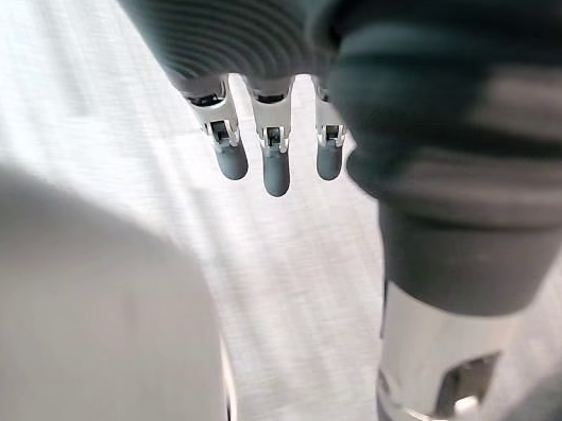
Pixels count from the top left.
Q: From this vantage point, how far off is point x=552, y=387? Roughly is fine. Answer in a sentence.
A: It's 0.82 m away.
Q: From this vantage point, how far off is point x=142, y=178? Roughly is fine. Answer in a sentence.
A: It's 0.54 m away.
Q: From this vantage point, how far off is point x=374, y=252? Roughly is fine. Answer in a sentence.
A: It's 0.69 m away.
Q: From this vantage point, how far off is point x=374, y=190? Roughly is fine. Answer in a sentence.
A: It's 0.05 m away.
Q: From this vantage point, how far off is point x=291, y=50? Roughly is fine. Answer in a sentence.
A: It's 0.07 m away.
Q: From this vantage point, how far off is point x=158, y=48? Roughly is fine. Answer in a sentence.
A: It's 0.08 m away.
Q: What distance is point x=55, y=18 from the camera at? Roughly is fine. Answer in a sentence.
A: The depth is 0.55 m.
